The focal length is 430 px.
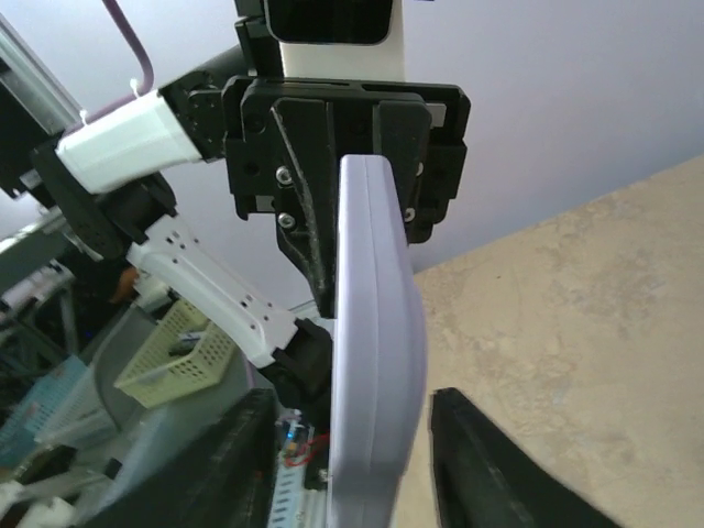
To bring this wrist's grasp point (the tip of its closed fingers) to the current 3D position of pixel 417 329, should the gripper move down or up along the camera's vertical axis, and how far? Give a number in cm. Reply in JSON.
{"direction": "up", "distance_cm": 2.3}

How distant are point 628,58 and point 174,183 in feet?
2.414

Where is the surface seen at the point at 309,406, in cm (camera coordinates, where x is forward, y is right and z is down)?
(51.9, -5.1, 17.4)

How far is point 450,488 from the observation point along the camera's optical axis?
0.274 ft

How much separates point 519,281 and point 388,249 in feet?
1.880

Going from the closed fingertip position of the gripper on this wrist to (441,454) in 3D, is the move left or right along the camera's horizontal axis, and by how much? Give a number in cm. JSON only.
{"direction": "right", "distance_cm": 1.8}

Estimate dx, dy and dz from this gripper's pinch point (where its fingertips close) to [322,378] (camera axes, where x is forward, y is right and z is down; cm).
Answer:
(41.4, -3.5, 10.5)

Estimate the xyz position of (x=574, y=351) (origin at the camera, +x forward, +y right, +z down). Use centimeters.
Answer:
(46.4, 24.1, 9.7)

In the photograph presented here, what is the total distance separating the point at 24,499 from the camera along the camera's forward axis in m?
0.810

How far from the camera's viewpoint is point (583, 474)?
366 mm

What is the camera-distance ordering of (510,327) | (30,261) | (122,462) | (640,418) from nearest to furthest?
(640,418)
(510,327)
(122,462)
(30,261)

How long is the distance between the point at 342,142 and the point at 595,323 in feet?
1.416

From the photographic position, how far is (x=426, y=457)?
46.1 centimetres

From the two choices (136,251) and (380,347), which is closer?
(380,347)

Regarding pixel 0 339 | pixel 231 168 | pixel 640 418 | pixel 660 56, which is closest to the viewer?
pixel 231 168

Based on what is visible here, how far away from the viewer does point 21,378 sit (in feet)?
9.704

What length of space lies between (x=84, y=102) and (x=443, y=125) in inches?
29.24

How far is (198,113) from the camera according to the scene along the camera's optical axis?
0.996 ft

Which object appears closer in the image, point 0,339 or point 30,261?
point 30,261

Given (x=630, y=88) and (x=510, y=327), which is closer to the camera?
(x=510, y=327)

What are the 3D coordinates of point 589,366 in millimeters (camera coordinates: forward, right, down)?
(442, 245, 109)

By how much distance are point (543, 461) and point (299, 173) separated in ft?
1.249

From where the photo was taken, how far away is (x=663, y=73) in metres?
0.593

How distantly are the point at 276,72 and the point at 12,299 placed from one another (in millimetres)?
3759

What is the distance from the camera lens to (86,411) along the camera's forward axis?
1066mm

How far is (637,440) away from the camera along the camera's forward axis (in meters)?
0.364

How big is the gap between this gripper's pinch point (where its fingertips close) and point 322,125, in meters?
0.098
